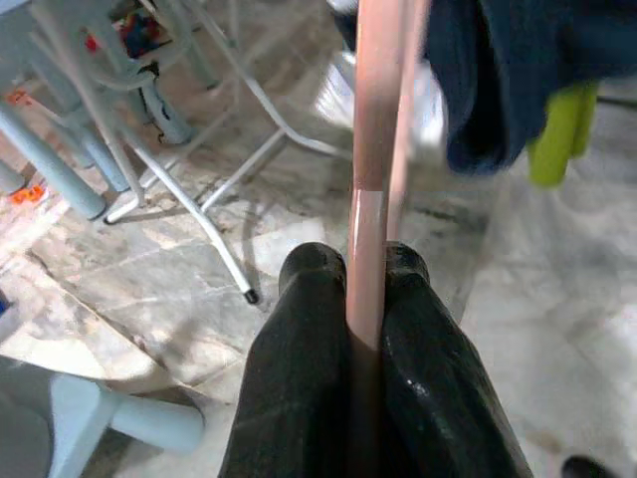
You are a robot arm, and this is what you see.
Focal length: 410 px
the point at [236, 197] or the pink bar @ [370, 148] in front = The pink bar @ [370, 148]
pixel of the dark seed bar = Dark seed bar not found
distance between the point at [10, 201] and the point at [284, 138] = 94 cm
